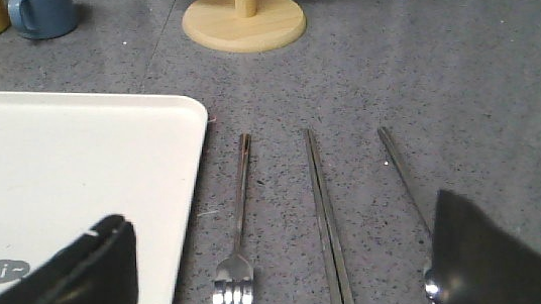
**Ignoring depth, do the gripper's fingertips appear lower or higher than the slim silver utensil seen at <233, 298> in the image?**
Higher.

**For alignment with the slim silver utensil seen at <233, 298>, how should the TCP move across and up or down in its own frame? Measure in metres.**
0.031 metres left / 0.141 metres down.

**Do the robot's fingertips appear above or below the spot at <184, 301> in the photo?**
Above.

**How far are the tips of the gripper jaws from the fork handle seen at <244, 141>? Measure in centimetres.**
30.9 centimetres.

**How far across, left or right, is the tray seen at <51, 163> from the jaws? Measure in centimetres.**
18.5 centimetres left.

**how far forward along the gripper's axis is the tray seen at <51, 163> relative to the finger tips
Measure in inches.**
10.2 inches.

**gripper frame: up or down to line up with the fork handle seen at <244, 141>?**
Down.

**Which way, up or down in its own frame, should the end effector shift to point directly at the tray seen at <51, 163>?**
Down.

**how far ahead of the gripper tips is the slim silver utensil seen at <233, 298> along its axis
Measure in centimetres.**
14.5 centimetres.

